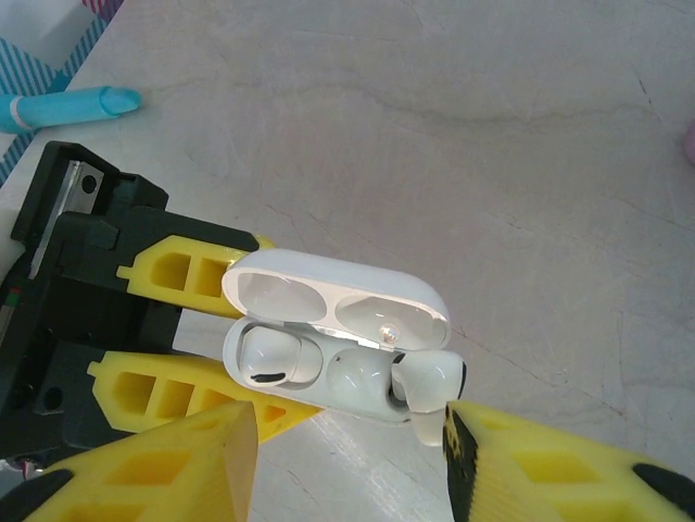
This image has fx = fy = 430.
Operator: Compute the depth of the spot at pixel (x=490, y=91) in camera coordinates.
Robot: 0.305 m.
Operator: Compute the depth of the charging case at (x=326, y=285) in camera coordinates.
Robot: 0.103 m.
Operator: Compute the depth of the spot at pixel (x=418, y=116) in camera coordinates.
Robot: 0.324 m.
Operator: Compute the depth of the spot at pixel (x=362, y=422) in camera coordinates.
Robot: 0.300 m.
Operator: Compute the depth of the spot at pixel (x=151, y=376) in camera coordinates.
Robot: 0.121 m.
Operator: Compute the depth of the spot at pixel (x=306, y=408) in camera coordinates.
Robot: 0.121 m.
